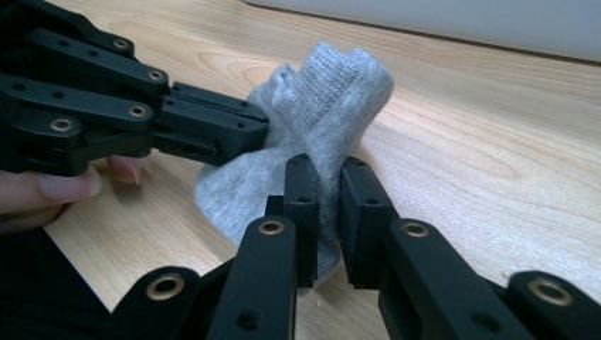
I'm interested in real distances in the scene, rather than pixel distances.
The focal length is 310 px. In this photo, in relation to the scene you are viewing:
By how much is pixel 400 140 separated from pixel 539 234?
62 millimetres

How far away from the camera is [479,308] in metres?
0.048

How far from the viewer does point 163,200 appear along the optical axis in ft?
0.505

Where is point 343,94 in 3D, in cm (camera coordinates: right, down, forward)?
(1.3, -2.2, 9.0)

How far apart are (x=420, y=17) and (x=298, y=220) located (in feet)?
0.471

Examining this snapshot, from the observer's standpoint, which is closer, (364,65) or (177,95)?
(364,65)

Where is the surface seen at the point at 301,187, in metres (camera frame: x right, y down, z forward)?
(0.000, 0.005, 0.080)

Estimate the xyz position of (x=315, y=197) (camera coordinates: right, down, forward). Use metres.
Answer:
(0.004, 0.007, 0.076)

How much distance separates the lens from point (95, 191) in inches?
4.58

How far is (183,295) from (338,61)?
7.0cm

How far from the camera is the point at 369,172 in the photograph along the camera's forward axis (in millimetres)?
88

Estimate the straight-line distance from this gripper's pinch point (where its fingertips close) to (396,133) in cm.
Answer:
5.2

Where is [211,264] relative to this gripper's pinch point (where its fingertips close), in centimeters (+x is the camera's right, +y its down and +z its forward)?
(-4.6, 3.3, 1.6)

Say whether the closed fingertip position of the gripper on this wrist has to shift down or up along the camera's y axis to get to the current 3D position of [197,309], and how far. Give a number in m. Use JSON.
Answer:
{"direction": "down", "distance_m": 0.019}

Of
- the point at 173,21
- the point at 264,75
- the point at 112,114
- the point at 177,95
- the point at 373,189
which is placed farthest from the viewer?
the point at 173,21

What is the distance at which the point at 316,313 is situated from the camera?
4.33 inches

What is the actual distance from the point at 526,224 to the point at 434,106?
64mm

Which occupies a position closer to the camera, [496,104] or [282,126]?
[282,126]

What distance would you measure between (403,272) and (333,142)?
44 mm

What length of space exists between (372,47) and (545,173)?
0.107 metres

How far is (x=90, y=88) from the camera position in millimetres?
119

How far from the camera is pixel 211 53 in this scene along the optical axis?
0.212 metres

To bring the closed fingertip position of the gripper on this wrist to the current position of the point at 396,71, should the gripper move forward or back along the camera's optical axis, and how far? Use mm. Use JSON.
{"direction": "forward", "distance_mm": 51}

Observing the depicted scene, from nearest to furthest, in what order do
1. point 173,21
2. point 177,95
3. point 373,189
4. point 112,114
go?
point 373,189, point 112,114, point 177,95, point 173,21

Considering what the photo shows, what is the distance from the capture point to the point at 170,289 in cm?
5.7

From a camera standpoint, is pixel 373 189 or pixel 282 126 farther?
pixel 282 126

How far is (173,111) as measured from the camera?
112 millimetres
